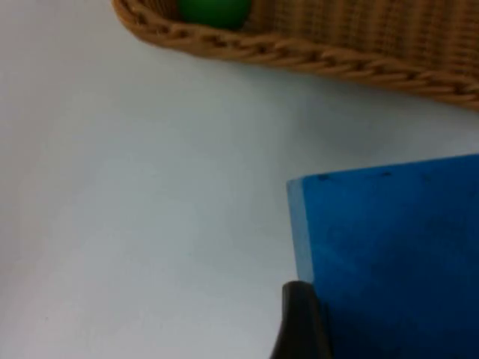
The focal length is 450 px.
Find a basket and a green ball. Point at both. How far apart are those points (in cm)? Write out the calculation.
Basket: at (413, 46), depth ~ 28.6 cm
Green ball: at (223, 14), depth ~ 26.4 cm
Gap across the image ~ 11.8 cm
Depth gap = 28.6 - 26.4 = 2.2 cm
Total distance = sqrt(gap across the image**2 + depth gap**2) = sqrt(11.8**2 + 2.2**2) = 12.0 cm
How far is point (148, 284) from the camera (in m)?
0.29
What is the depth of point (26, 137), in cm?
30.4
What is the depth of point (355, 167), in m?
0.29
